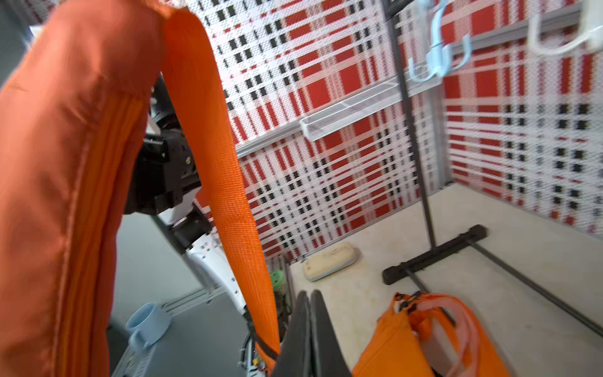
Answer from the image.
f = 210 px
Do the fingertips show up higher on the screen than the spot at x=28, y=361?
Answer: yes
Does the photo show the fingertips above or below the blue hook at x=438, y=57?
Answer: below
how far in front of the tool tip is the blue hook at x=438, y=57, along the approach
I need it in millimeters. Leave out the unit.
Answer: 301
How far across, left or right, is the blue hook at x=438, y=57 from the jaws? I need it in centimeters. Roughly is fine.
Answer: right 20
